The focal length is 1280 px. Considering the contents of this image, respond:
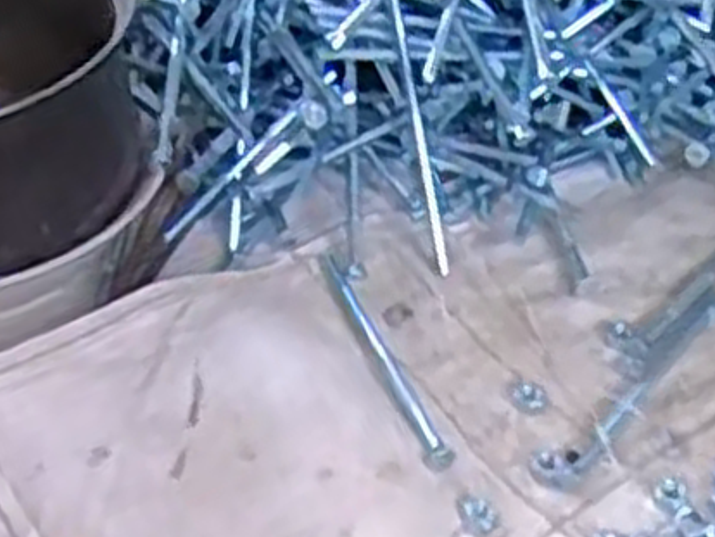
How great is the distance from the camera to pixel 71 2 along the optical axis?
0.586 metres

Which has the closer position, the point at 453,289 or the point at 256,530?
the point at 256,530

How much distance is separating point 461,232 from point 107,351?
194 mm

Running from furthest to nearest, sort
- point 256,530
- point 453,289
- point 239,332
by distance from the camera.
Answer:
1. point 453,289
2. point 239,332
3. point 256,530

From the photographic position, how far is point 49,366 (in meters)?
0.526

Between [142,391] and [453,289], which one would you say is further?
[453,289]

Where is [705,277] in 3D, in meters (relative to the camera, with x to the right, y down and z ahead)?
(0.167, 0.004, 0.612)

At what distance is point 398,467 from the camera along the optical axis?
51.0 cm

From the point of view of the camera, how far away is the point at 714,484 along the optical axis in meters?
0.520

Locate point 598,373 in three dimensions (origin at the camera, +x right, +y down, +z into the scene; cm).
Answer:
(10.7, 4.7, 57.0)

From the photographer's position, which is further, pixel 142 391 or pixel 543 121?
pixel 543 121

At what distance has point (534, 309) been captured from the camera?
601 millimetres

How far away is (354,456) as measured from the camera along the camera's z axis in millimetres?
510

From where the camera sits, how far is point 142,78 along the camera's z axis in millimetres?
629

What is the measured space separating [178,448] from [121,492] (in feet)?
0.091

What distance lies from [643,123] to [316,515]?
0.278m

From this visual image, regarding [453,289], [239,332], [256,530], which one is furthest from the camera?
[453,289]

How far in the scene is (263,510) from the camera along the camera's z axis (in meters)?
0.485

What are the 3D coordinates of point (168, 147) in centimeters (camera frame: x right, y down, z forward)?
(-8.5, -5.5, 58.2)

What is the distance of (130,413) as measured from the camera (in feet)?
1.698

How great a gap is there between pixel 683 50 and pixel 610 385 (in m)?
0.172

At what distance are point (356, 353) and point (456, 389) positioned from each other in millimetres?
47

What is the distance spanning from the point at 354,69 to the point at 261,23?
52 mm
